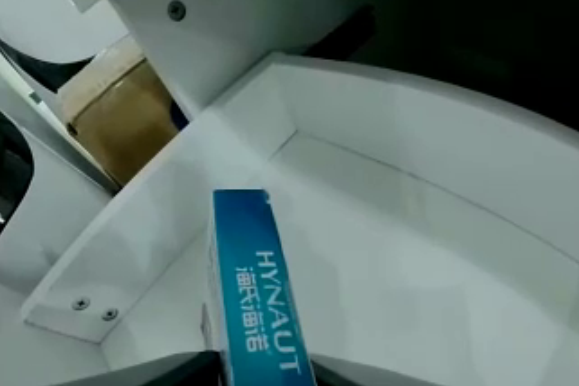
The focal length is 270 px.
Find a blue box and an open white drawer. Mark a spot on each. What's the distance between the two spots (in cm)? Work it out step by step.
Blue box: pixel (264, 338), depth ~ 8.3 cm
Open white drawer: pixel (487, 246), depth ~ 14.7 cm
Gap in the image plane ~ 15.5 cm
Depth gap = 14.7 - 8.3 = 6.4 cm
Distance = sqrt(gap in the image plane**2 + depth gap**2) = sqrt(15.5**2 + 6.4**2) = 16.8 cm
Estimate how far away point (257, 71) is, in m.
0.208
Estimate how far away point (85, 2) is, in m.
0.122
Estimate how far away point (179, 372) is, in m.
0.082
